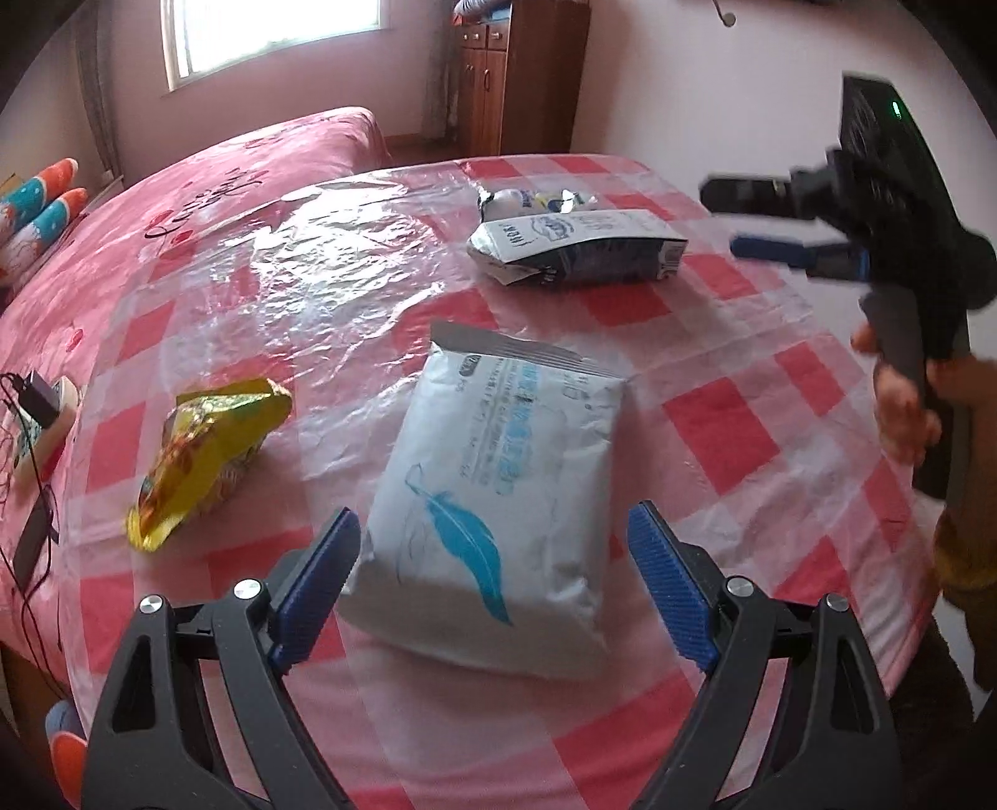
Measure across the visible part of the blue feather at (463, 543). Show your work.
Physical size ≈ 1.4 cm
Opposite edges: (450, 553), (488, 527)
Apparent size = √((488 − 450)² + (553 − 527)²) = 46 px
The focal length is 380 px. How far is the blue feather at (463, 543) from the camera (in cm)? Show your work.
Depth = focal length × physical size ÷ apparent size = 380 × 1.4 ÷ 46 = 11.6 cm
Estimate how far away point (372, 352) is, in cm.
19.1
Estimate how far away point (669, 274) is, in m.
0.235
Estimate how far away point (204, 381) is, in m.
0.176
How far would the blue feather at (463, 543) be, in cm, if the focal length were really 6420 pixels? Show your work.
Depth = focal length × physical size ÷ apparent size = 6420 × 1.4 ÷ 46 = 195.4 cm
